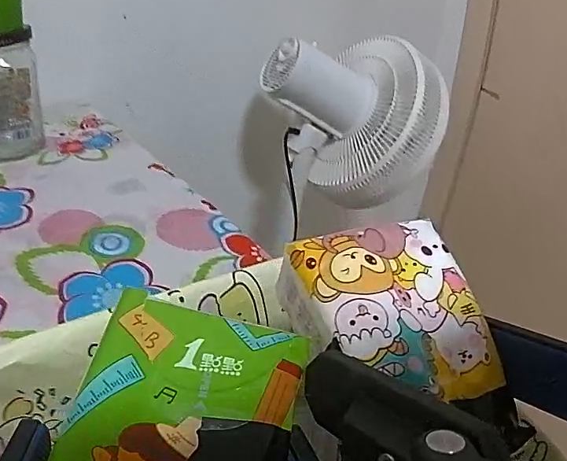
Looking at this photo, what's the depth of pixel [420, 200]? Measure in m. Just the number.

1.295

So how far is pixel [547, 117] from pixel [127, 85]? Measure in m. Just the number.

0.855

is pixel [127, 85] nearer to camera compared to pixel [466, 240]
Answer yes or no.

yes

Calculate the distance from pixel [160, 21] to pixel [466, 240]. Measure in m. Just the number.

0.909

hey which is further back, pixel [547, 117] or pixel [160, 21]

pixel [547, 117]

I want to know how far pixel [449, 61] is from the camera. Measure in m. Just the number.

1.097

